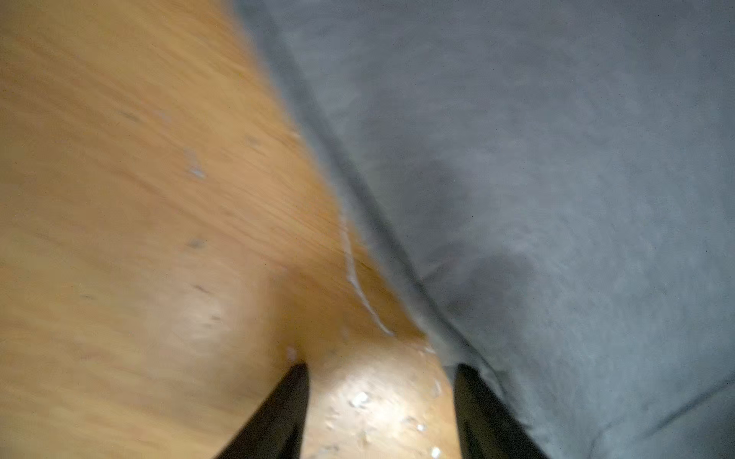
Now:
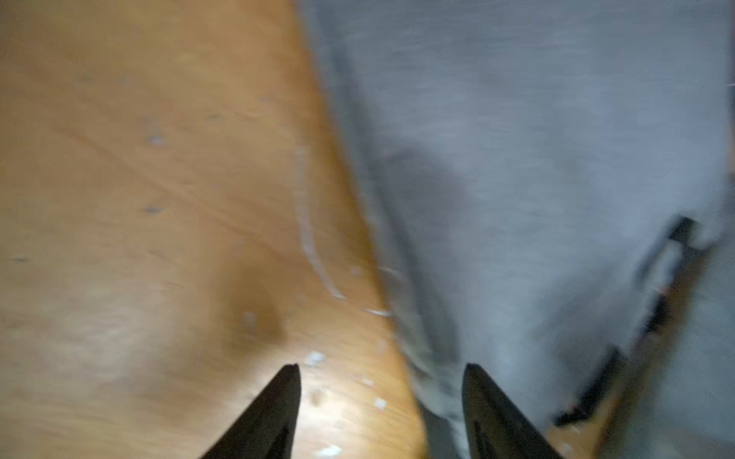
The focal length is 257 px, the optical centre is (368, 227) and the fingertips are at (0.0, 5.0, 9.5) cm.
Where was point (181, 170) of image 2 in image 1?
[221, 201]
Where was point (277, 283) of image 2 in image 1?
[319, 317]
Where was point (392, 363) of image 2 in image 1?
[446, 406]
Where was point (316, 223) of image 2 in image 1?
[360, 252]
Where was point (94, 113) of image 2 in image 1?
[140, 150]
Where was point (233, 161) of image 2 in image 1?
[272, 189]
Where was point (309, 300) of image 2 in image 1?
[354, 335]
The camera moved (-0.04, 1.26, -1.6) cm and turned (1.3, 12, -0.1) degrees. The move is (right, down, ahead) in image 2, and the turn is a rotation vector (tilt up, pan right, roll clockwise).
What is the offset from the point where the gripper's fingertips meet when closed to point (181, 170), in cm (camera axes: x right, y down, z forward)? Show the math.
In image 1: (221, 201)
Lens distortion: small
With the camera's turn undone = (221, 201) rotated by (-1.3, -12, 0.1) degrees = (139, 203)
Disparity in x = 139 - 181 = -42 px
Pixels from centre = 139 - 368 = -229 px
Depth = (focal length * move right - pixels from centre * move ahead) / disparity = (257 * (-0.04) - (-229) * (-1.6)) / (-42) = (-10.28 - 366.4) / (-42) = -376.68 / (-42) = 9.0 cm
Right of the camera = (x - centre x) * depth / focal length = (181 - 368) * 9.0 / 257 = -6.5 cm
Down from the camera = (y - centre y) * depth / focal length = (170 - 227) * 9.0 / 257 = -2.0 cm
Offset = (right, down, depth) - fingertips = (-6.5, -2.0, 9.0) - (0.0, 5.0, 9.5) = (-6.5, -7.0, -0.5) cm
Between the fingers? no
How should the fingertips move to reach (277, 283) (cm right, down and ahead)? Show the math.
In image 1: (319, 317)
Lens distortion: small
With the camera's turn undone = (319, 317) rotated by (-1.3, -12, 0.1) degrees = (259, 330)
Disparity in y = 330 - 283 = 47 px
Pixels from centre = 330 - 227 = 103 px
Depth = (focal length * move down - pixels from centre * move ahead) / disparity = (257 * 1.26 - 103 * (-1.6)) / 47 = (323.82 - (-164.8)) / 47 = 488.62 / 47 = 10.4 cm
Right of the camera ~ -3.7 cm
Down from the camera ~ 2.1 cm
Offset = (right, down, depth) - fingertips = (-3.7, 2.1, 10.4) - (0.0, 5.0, 9.5) = (-3.7, -2.9, 0.9) cm
Between the fingers? no
